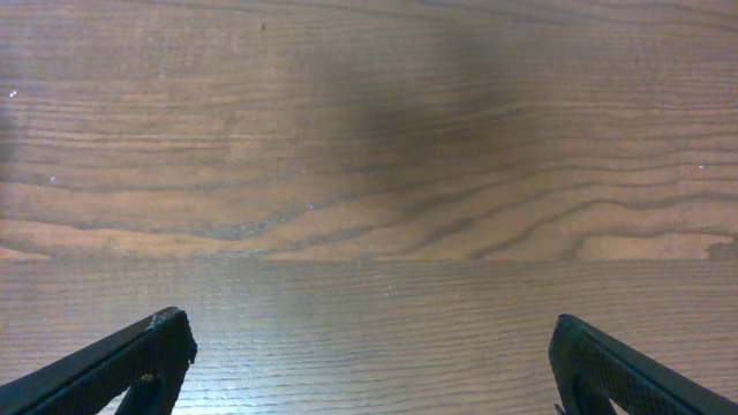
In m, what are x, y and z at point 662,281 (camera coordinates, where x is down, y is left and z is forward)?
(0.056, -0.219, 0.273)

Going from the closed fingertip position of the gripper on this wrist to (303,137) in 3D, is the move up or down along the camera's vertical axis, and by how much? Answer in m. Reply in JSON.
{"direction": "up", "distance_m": 0.085}

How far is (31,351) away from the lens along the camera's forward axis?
234 mm

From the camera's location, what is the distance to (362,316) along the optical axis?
25.3 cm

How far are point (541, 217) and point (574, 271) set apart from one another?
1.78 inches

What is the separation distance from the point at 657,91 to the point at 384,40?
0.228 m

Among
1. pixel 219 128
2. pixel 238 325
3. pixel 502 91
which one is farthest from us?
pixel 502 91

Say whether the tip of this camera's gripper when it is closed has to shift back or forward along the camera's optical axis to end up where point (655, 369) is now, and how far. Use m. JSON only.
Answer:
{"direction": "back", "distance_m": 0.030}

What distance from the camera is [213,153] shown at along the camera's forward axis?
0.876ft

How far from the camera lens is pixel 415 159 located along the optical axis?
277 millimetres

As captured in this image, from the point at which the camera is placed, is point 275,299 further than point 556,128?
No

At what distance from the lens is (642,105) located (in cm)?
30.0

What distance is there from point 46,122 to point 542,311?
14.78 inches

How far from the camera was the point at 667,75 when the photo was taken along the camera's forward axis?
307 millimetres

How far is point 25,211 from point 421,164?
0.274m

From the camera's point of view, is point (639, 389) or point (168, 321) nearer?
point (639, 389)

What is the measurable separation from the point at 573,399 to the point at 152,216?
0.261m

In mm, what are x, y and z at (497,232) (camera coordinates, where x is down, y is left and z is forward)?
(19, -96, 271)

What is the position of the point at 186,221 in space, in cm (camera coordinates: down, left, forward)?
(1.1, 12.3, 25.6)

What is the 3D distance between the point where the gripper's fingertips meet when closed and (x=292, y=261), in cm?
16.9

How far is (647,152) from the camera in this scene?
29.2cm

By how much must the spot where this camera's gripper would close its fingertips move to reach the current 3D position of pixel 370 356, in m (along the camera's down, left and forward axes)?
(0.065, -0.004, 0.153)

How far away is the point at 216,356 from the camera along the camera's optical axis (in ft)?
0.791

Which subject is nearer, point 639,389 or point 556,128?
point 639,389

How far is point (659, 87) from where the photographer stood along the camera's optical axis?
305 mm

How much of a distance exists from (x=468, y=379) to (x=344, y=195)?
0.496ft

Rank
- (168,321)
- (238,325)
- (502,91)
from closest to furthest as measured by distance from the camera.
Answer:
(168,321) → (238,325) → (502,91)
